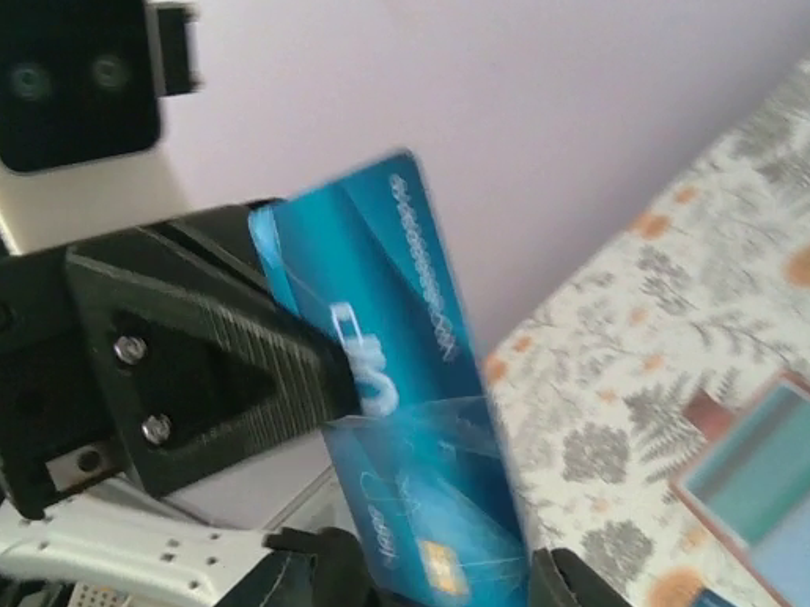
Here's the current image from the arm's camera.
Looking at the gripper, is the blue credit card at 349,249 off to its left or its right? Answer: left
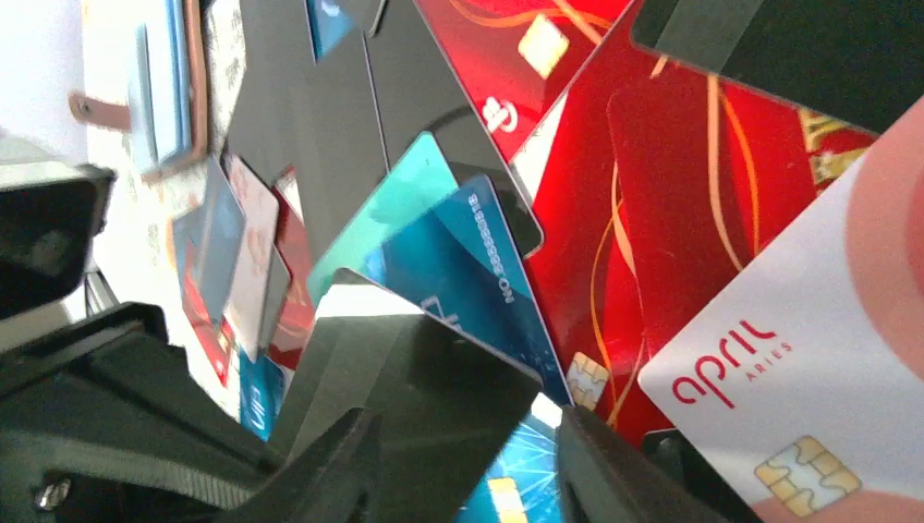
Looking at the gripper, is the blue VIP card at 418,182 off to its left or its right? Answer: left
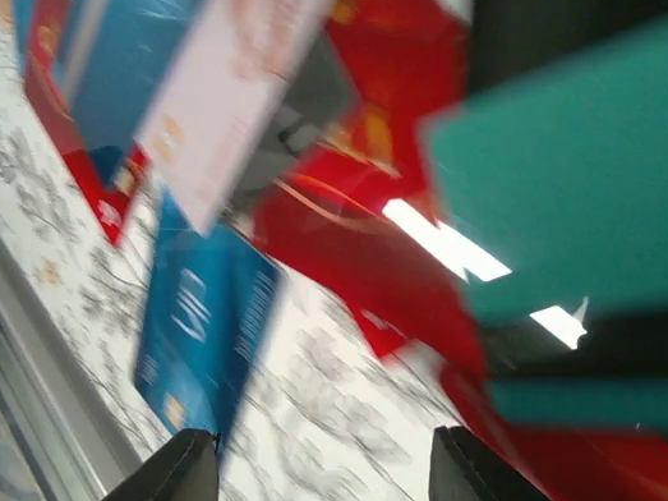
Looking at the gripper, is the blue VIP card at 216,277 off to its left or its right? Answer: left
